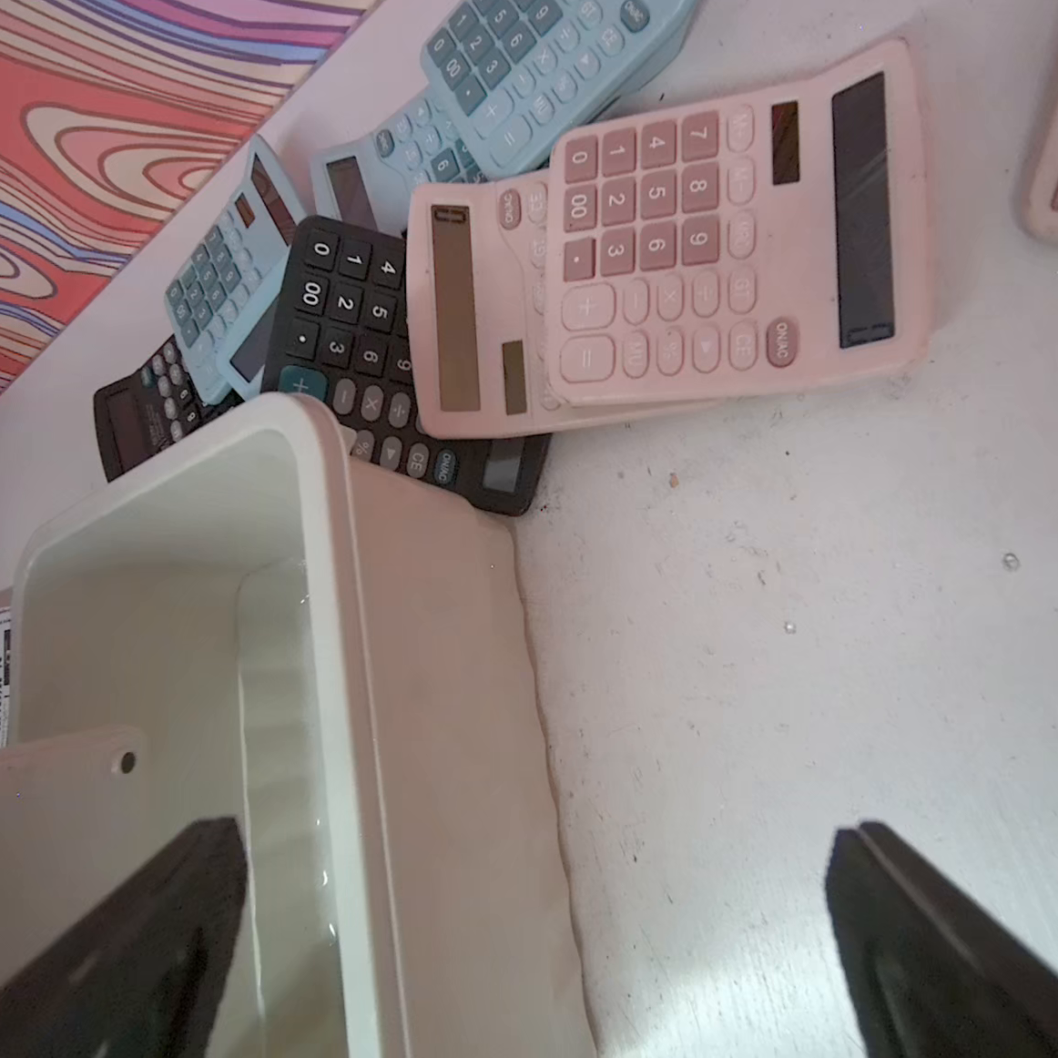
> Does the pink calculator seen at [737, 218] stretch wider than 20 cm? (yes/no)
No.
> the depth at the pink calculator seen at [737, 218]? Reply in plain English.
The pink calculator seen at [737, 218] is at a depth of 24.8 cm.
